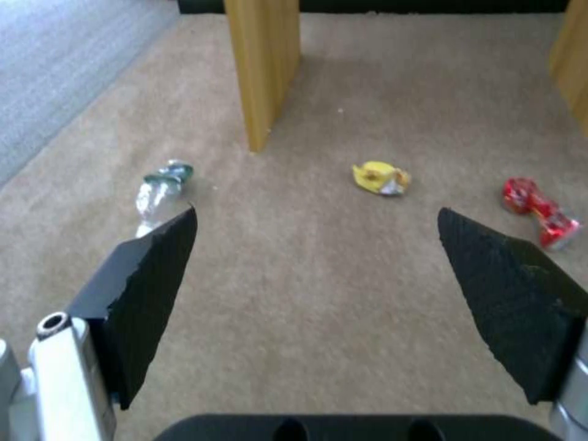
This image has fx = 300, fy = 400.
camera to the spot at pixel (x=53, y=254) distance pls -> Approx. 0.552 m.
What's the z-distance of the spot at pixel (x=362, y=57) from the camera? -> Approx. 0.856 m.
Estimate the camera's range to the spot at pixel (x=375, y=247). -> Approx. 0.488 m.
